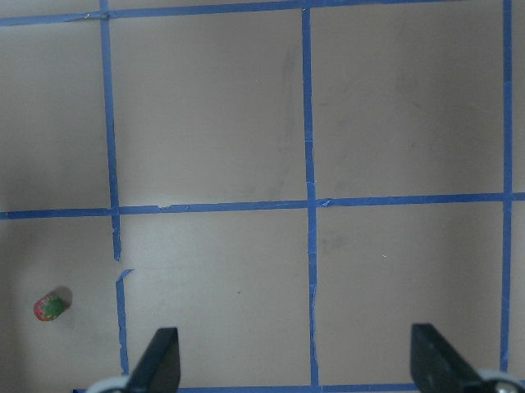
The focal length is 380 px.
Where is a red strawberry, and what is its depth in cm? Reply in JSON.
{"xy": [50, 306], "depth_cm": 47.0}
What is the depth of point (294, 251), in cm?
47.3
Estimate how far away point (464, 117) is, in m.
0.46
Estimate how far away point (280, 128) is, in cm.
46.2
